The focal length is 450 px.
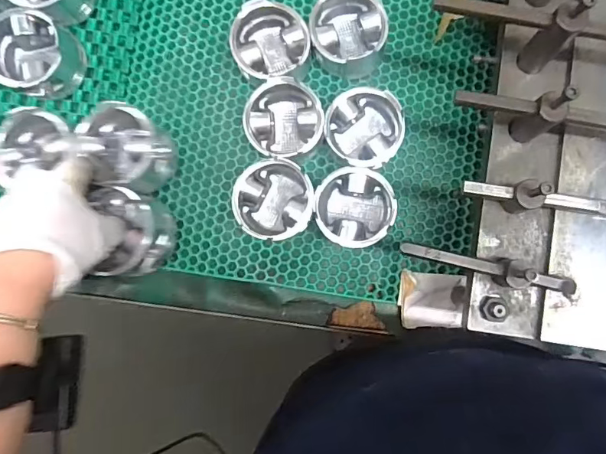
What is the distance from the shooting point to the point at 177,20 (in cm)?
51.0

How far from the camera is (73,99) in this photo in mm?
512

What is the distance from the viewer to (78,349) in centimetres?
40.2

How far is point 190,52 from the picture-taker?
19.95 inches

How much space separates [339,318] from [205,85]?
0.292 metres

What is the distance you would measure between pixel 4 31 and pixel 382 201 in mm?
424

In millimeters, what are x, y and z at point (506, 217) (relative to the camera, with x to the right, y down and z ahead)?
(168, -8, 353)

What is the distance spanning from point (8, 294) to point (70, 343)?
7.0 cm

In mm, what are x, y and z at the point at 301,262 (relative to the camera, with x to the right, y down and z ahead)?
(0, 37, 482)

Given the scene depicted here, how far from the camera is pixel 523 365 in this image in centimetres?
30.3

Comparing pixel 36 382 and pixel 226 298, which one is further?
pixel 226 298

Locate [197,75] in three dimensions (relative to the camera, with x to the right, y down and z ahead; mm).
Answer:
(-113, -167, 506)

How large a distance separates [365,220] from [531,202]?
0.601 ft

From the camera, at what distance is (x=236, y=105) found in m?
0.499

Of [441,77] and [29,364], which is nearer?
[29,364]

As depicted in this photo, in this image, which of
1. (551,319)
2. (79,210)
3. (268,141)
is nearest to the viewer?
(551,319)

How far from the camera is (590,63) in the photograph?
35.0 cm

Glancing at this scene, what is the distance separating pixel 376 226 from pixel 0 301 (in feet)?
1.030

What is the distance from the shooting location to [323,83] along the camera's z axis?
0.493 m

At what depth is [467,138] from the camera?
1.560 ft

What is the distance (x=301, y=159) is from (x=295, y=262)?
0.364 feet

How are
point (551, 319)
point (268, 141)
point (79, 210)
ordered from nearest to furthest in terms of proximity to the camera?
1. point (551, 319)
2. point (79, 210)
3. point (268, 141)
